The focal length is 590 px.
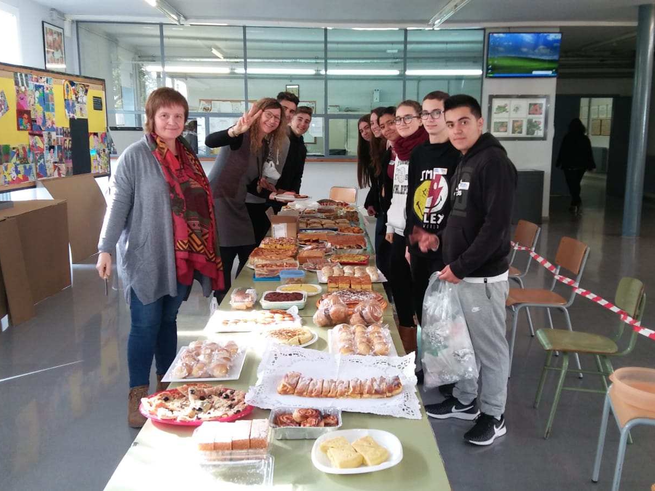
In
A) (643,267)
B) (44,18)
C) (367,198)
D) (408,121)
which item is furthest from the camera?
(44,18)

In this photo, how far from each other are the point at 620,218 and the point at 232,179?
29.6 ft

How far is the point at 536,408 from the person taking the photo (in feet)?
10.5

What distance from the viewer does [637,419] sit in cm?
206

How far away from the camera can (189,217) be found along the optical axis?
2.79 m

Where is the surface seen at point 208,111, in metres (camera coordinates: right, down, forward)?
(-1.95, -2.21, 9.79)

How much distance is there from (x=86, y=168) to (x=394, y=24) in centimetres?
533

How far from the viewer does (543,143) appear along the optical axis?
998cm

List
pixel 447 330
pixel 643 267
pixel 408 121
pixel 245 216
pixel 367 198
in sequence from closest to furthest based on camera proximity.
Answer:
pixel 447 330 → pixel 408 121 → pixel 245 216 → pixel 367 198 → pixel 643 267

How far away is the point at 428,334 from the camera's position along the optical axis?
2.68 m

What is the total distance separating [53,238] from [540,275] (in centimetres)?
487

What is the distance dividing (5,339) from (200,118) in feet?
19.7

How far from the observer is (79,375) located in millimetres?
3722

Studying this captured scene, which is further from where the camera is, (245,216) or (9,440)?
(245,216)

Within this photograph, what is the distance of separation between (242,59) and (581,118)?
42.6 feet

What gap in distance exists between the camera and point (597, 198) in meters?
13.6

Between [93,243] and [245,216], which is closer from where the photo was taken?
[245,216]

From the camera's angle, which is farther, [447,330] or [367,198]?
[367,198]

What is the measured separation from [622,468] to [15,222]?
4.48 m

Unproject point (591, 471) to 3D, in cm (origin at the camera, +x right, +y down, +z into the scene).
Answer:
(119, 102, 262)

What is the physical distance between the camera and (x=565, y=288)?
576 cm

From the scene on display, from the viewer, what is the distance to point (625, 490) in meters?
2.47

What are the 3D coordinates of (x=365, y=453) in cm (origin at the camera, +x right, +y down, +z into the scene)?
(9, 49, 140)
